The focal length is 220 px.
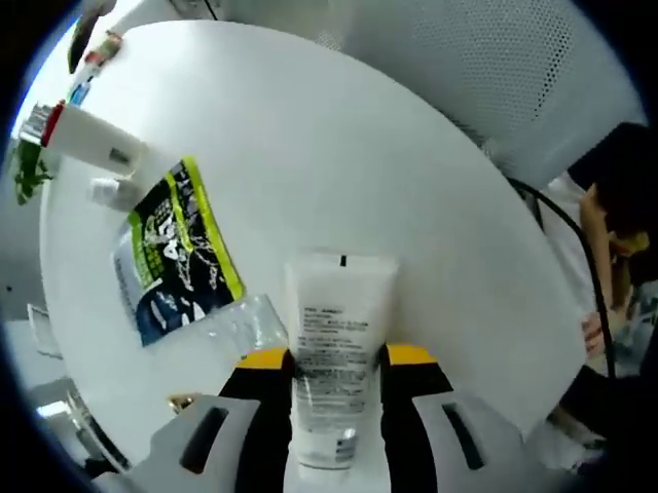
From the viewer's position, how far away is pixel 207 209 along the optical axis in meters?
0.134

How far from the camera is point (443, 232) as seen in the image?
12.3 cm

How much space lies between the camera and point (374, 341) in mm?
106

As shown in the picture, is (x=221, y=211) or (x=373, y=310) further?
(x=221, y=211)

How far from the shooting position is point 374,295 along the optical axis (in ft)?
0.353

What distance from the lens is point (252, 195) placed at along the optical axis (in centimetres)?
13.3

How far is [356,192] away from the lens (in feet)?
0.420

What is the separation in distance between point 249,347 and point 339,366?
0.066 metres

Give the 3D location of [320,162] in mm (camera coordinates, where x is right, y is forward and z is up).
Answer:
(-9, 130, 52)

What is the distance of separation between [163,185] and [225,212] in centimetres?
7.6

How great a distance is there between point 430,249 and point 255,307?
11.5 cm

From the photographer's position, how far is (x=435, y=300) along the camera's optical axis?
0.400 ft

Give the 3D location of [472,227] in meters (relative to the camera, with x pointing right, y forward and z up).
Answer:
(0.090, 0.122, 0.012)

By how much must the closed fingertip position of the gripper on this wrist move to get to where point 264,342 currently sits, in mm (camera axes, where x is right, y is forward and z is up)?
(-43, 4, -12)

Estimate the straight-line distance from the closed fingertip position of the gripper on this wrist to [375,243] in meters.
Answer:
0.058

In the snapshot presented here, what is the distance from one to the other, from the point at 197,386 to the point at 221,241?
13.0 centimetres

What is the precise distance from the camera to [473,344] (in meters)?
0.118

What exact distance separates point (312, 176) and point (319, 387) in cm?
12.4

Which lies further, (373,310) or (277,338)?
(277,338)

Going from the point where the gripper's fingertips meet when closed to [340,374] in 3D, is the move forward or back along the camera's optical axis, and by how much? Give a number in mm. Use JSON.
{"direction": "back", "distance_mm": 21}

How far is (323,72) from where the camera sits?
0.134m

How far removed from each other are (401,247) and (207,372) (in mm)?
173

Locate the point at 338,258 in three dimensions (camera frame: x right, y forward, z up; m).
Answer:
(0.002, 0.113, -0.006)

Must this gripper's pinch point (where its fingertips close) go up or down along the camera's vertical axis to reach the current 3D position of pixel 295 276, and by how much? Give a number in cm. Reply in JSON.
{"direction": "up", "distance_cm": 3.5}
